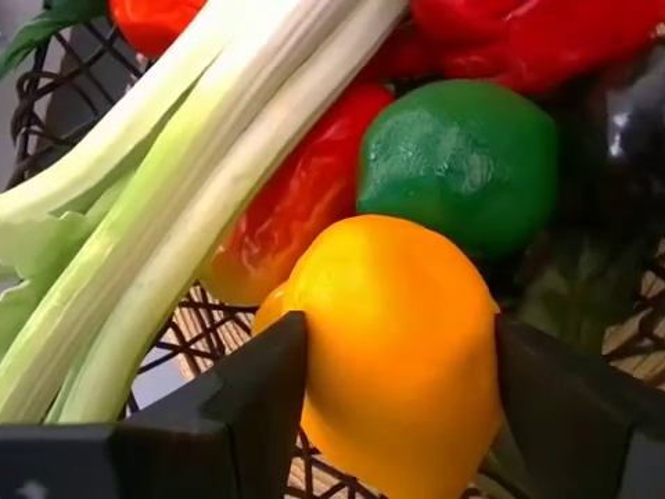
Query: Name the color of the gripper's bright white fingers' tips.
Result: The fingers are black, not white.
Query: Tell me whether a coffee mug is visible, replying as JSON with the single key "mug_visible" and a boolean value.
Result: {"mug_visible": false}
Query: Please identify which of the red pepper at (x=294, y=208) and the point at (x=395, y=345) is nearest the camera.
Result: The nearer one is the point at (x=395, y=345).
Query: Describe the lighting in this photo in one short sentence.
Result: The lighting is uneven, with bright highlights on the pale stalks and deep shadows on the right.
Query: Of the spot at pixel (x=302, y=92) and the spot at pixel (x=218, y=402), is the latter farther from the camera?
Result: no
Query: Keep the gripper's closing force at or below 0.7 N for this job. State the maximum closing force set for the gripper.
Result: 0.7 N
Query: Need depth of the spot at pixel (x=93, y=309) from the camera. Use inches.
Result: About 5.7 in.
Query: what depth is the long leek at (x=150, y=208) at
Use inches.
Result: About 5.7 in from the camera.
